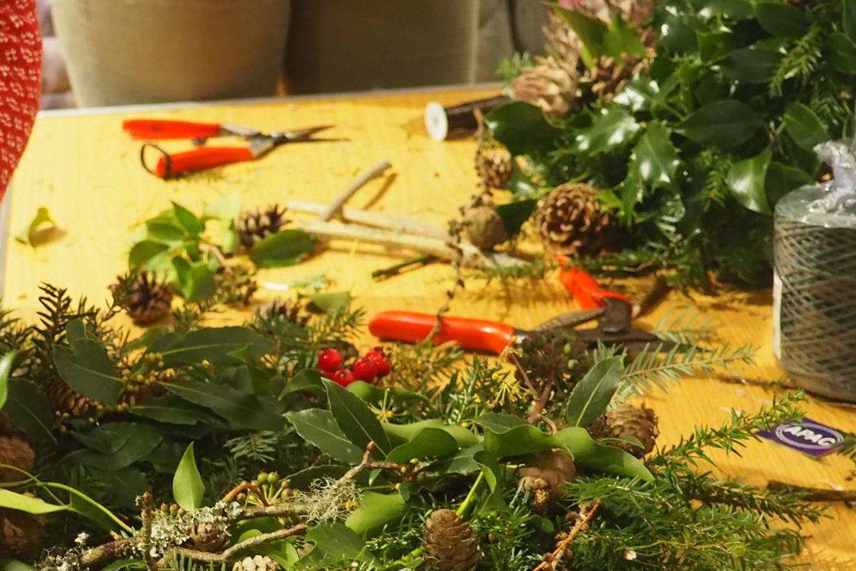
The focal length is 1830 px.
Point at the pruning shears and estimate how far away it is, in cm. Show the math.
Pixel: (208, 152)
Edges: (129, 135), (340, 138)
Size in pixels = sqrt((340 - 129)^2 + (138 - 135)^2) = 211 px
Real size ≈ 18.9 cm
Depth = focal length * real size / size in pixels = 1830 * 18.9 / 211 = 163.9 cm
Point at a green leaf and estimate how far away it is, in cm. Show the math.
Pixel: (209, 344)
Edges: (148, 351), (271, 340)
Size in pixels = sqrt((271 - 148)^2 + (351 - 340)^2) = 123 px
Real size ≈ 7.2 cm
Depth = focal length * real size / size in pixels = 1830 * 7.2 / 123 = 107.1 cm
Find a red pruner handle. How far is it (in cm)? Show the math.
Pixel: (444, 330)
Edges: (369, 324), (512, 337)
Size in pixels = sqrt((512 - 369)^2 + (337 - 324)^2) = 144 px
Real size ≈ 9.8 cm
Depth = focal length * real size / size in pixels = 1830 * 9.8 / 144 = 124.5 cm
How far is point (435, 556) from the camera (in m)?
0.864
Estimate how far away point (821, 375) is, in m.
1.137
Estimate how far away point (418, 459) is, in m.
0.918
